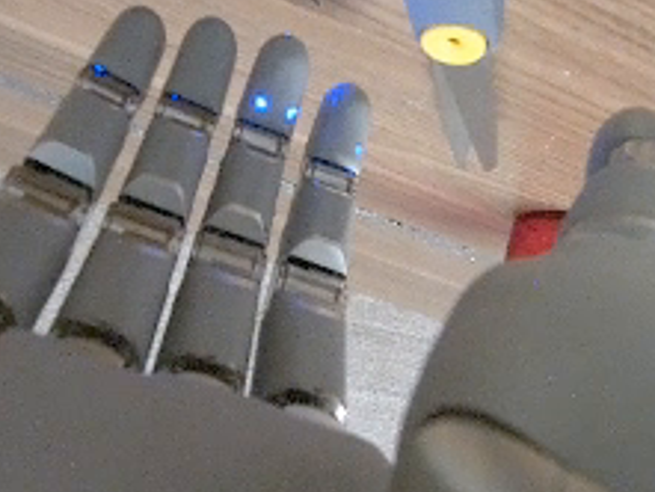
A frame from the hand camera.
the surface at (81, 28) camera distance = 24.9 cm.
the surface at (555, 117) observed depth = 22.4 cm.
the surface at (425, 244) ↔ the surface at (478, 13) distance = 28.2 cm.
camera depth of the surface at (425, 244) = 43.2 cm.
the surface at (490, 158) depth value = 24.8 cm.
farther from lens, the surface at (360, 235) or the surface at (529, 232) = The surface at (360, 235).
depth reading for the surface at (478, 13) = 15.5 cm.
